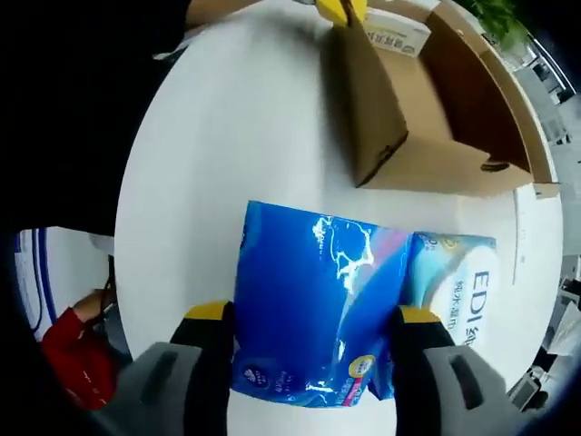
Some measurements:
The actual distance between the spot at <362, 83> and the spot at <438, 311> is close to 6.6 inches.
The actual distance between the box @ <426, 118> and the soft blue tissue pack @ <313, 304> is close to 8.8 inches.
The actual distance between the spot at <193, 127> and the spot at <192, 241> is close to 5.0 inches.
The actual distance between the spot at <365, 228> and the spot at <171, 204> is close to 7.3 inches.
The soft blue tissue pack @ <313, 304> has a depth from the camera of 3.1 inches.
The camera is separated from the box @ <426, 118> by 6.4 inches.
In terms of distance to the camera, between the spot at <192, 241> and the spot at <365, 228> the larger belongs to the spot at <192, 241>.
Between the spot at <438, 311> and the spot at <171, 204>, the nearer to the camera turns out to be the spot at <438, 311>.
